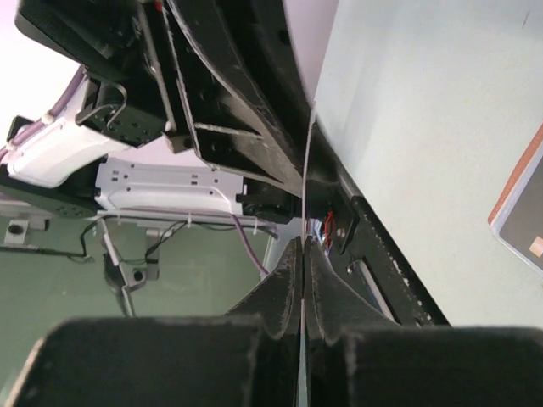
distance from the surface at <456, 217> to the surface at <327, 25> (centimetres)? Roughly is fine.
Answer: Approximately 56 centimetres
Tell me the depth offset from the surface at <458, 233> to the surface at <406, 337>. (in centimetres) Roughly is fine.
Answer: Approximately -27 centimetres
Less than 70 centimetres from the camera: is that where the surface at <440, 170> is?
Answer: Yep
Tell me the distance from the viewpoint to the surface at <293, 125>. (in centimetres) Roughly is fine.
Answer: Approximately 18 centimetres
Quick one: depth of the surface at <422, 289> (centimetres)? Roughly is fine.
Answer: Approximately 35 centimetres
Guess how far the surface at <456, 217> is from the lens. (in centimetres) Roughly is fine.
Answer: Approximately 31 centimetres
